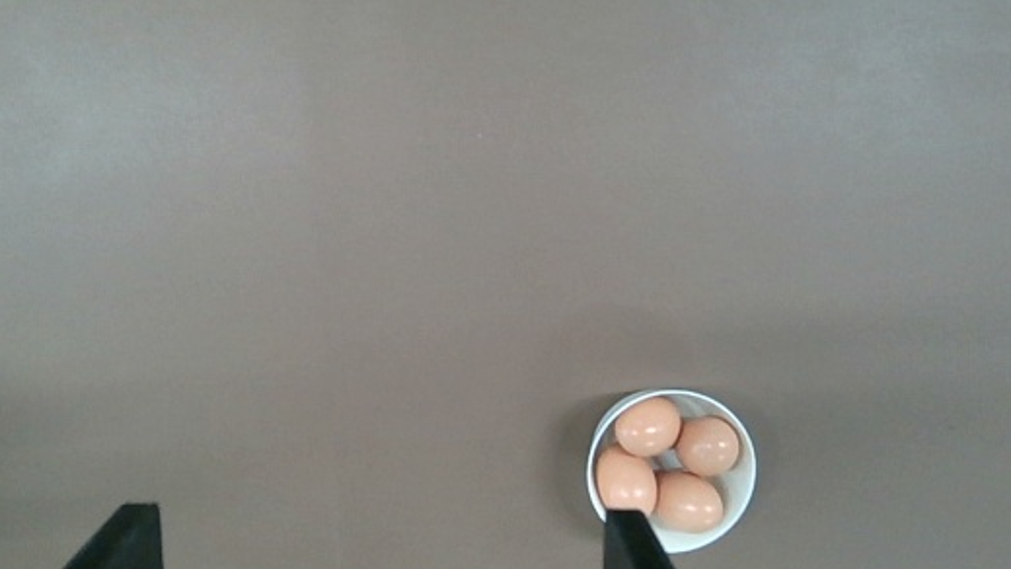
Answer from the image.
[INFO] length estimate for the egg seen at 649,427: 49 mm
[INFO] the egg seen at 649,427 width (real): 34 mm
[INFO] dist the bowl seen at 735,486 to the egg seen at 649,427: 80 mm
